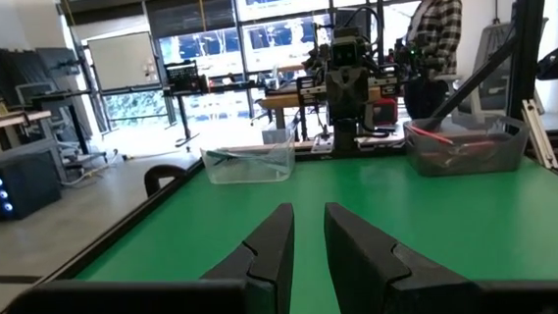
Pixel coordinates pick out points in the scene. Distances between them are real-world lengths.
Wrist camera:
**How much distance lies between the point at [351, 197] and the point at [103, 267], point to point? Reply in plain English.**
The point at [351, 197] and the point at [103, 267] sit about 15.8 in from each other.

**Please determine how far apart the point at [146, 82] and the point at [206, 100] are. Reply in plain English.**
The Euclidean distance from the point at [146, 82] to the point at [206, 100] measures 37.0 in.

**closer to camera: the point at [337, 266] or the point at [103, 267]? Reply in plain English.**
Between the point at [337, 266] and the point at [103, 267], the one closer to the camera is the point at [337, 266].

